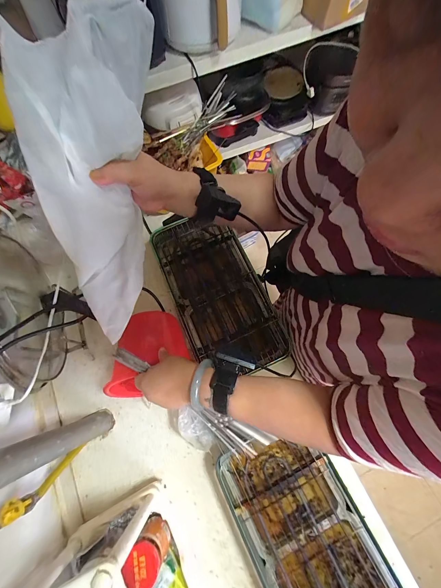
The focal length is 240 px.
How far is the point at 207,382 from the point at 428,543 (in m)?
1.556

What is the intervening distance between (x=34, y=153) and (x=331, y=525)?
2.560 feet

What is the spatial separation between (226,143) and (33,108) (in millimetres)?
1106

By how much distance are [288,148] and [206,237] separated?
3.876 ft

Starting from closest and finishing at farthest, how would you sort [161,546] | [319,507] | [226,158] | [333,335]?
1. [333,335]
2. [161,546]
3. [319,507]
4. [226,158]

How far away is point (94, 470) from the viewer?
55.7 cm

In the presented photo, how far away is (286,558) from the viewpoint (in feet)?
1.543

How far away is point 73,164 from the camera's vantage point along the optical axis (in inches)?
10.41

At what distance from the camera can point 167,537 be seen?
473mm

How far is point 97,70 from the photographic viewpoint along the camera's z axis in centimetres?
21.0

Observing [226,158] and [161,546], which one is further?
[226,158]

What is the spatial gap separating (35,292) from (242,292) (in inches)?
21.11

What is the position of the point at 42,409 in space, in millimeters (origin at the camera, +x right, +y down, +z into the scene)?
(-426, 277, 568)

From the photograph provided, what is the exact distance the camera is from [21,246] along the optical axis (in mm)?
538

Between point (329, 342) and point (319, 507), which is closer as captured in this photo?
point (329, 342)

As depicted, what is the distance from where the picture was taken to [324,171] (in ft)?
0.992

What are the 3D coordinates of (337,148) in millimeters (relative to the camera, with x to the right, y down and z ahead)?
(138, -172, 280)

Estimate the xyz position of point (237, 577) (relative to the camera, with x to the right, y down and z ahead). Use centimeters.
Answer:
(3.4, 58.1, 48.4)

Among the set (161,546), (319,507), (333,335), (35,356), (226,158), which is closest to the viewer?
(333,335)

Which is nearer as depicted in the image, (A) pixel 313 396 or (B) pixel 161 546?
(A) pixel 313 396

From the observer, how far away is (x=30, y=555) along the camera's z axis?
42.1cm

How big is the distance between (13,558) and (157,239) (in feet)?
2.220

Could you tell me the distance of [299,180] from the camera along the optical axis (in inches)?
13.98
